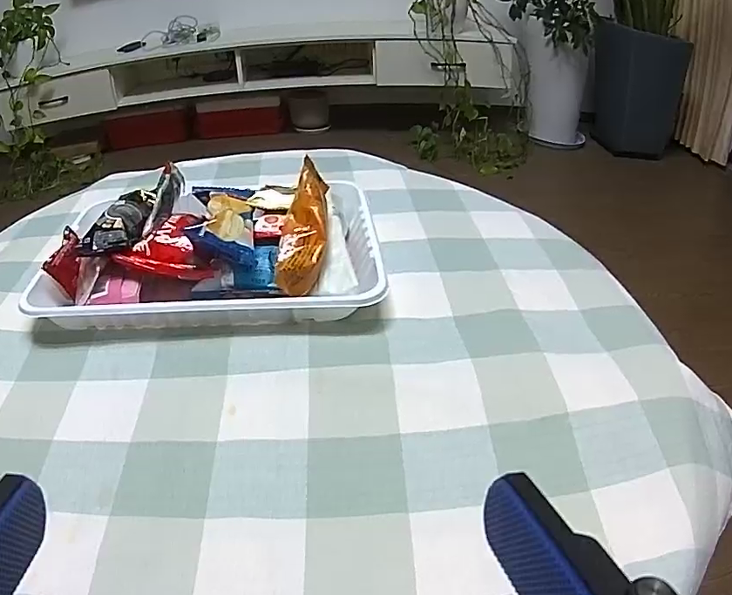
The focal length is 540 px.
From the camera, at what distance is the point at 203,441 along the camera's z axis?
28.6cm

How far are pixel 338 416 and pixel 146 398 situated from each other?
0.398 ft

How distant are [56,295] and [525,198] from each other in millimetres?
1522

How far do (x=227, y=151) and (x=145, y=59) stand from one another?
478 mm

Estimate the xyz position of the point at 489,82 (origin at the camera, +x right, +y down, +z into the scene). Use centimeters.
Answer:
(48.5, -79.6, 185.4)

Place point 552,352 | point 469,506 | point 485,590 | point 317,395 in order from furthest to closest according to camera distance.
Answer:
point 552,352
point 317,395
point 469,506
point 485,590

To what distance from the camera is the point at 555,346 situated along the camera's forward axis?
0.359m

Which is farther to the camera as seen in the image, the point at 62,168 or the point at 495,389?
the point at 62,168

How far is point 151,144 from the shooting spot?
1999 mm

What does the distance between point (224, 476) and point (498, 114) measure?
1.991 metres

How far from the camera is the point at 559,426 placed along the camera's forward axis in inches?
11.84

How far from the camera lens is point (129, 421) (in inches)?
11.56

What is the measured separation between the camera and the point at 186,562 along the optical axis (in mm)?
223

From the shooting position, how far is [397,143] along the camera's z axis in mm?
1966

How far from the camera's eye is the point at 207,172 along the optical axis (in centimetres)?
60.2

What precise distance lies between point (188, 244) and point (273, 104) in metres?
1.771

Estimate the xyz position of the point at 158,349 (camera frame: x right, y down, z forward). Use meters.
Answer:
(-0.143, 0.036, 0.348)

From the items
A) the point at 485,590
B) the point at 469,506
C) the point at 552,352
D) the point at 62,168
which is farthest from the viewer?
the point at 62,168

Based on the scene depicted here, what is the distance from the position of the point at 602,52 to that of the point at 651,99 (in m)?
0.268

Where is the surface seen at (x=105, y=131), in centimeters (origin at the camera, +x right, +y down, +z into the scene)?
(-104.5, -70.5, 194.5)

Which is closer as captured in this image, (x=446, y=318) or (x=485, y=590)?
(x=485, y=590)

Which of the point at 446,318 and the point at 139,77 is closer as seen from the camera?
the point at 446,318

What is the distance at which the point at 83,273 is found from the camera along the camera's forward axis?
37.9 centimetres
